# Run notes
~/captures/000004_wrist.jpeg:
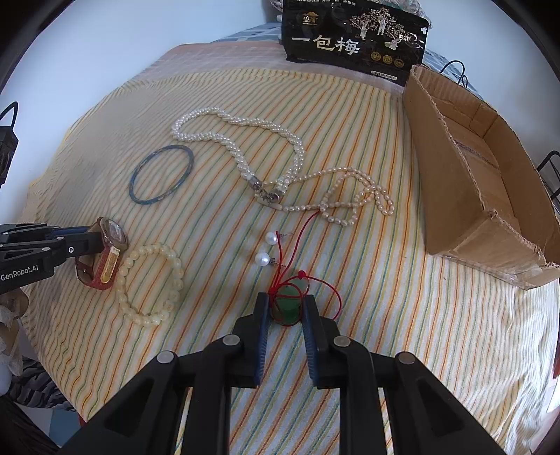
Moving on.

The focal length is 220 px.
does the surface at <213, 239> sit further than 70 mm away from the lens yes
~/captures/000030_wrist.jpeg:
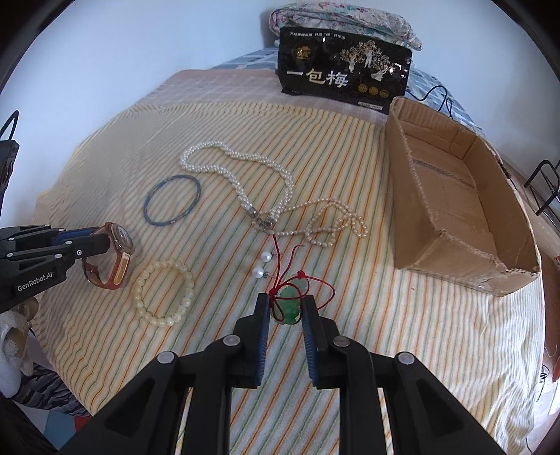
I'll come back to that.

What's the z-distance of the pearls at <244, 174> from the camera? 220 mm
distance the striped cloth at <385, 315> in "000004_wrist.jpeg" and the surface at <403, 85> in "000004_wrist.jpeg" 369 mm
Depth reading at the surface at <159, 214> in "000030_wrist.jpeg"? 198 mm
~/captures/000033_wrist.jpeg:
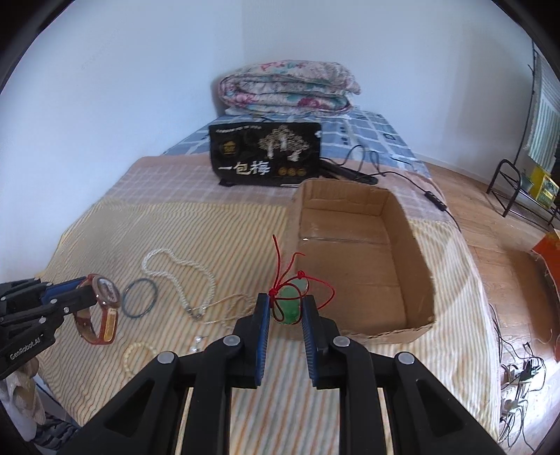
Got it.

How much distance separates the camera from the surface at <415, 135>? 1300 mm
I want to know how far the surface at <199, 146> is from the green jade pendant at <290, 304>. 782 mm
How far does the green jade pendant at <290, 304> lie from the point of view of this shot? 120 mm
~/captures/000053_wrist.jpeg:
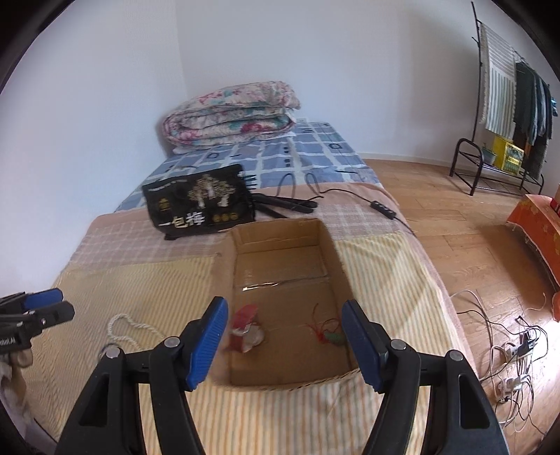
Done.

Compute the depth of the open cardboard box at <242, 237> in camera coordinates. 383 mm
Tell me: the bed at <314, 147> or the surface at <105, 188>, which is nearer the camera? the surface at <105, 188>
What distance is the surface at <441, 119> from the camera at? 1234 mm
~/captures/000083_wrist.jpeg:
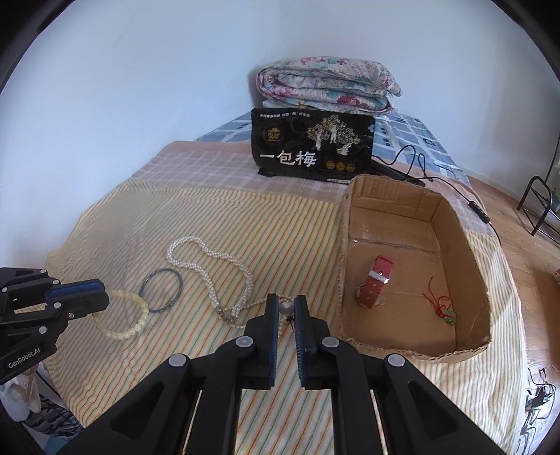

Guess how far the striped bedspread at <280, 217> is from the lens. 339 mm
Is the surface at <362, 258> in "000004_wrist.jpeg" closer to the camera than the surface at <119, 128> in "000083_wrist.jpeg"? yes
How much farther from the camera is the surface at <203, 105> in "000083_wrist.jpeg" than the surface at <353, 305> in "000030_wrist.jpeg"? 553 mm
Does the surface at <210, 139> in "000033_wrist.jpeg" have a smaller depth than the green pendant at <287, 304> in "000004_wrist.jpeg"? no
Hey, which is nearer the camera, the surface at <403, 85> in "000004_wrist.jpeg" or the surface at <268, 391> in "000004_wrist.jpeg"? the surface at <268, 391> in "000004_wrist.jpeg"
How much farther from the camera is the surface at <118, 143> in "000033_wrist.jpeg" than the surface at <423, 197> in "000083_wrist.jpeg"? 202 mm
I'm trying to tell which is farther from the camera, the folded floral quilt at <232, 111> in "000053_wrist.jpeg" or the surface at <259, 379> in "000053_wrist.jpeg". the folded floral quilt at <232, 111> in "000053_wrist.jpeg"
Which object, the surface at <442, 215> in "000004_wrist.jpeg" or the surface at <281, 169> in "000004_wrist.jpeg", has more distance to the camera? the surface at <281, 169> in "000004_wrist.jpeg"
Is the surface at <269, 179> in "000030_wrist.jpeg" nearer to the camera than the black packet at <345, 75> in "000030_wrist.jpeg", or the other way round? the surface at <269, 179> in "000030_wrist.jpeg"
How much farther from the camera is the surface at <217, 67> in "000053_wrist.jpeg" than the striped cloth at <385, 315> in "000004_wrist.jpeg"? 971 mm
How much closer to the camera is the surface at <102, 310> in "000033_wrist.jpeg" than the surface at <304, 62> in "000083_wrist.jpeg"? 666 mm
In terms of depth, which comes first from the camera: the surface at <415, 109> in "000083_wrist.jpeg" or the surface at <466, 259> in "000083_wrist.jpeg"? the surface at <466, 259> in "000083_wrist.jpeg"
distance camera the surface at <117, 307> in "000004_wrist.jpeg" 121 mm
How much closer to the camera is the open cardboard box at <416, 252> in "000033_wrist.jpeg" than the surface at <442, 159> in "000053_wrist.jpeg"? 1247 mm
